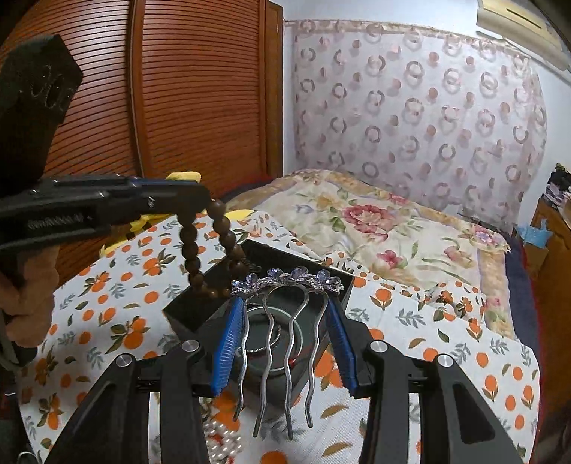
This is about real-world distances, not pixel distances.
- Please estimate how far point 375,149 lies from point 293,102. No need to be exact.
- 90cm.
- Depth of point 375,149 minus depth of point 130,286? No need to be exact.
- 152cm.
- Which one is farther, camera-wise: point 132,336 or point 206,395?
- Point 132,336.
- Estimate how far from the lens point 203,111 is. No need to be exact.
- 86cm.
- Depth to point 403,327, please. No need to be exact.
- 22cm.
- Tell me the distance from the viewpoint to point 293,102. No need to be exact.
- 200cm.
